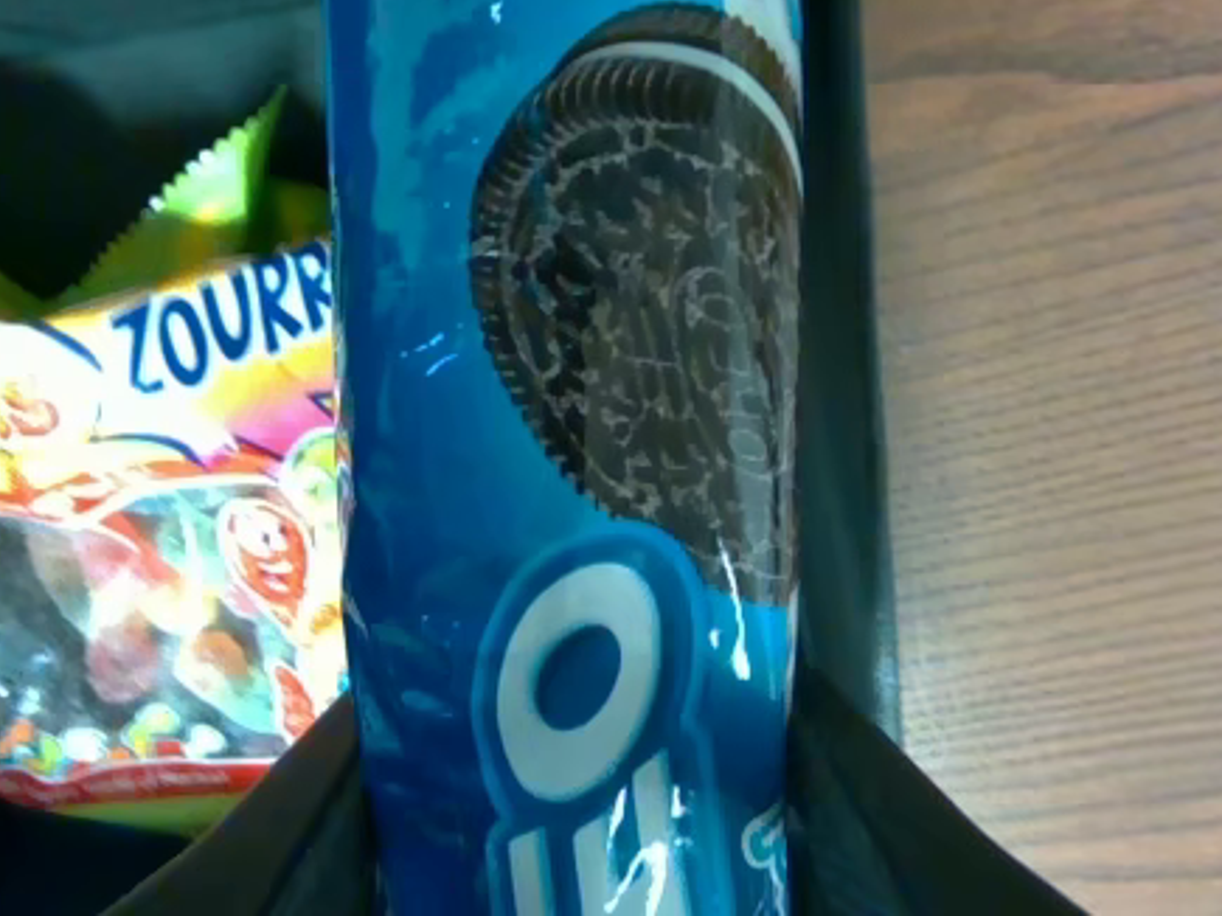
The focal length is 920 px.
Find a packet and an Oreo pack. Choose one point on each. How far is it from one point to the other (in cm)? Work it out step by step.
Packet: pixel (82, 450), depth ≈ 14.3 cm
Oreo pack: pixel (568, 68), depth ≈ 6.5 cm
Offset across the image ≈ 8.3 cm
Depth offset = 14.3 - 6.5 = 7.8 cm
Total distance = √(offset across the image² + depth offset²) = √(8.3² + 7.8²) = 11.4 cm
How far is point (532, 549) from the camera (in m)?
0.07
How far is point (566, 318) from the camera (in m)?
0.07
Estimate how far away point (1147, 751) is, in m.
0.20
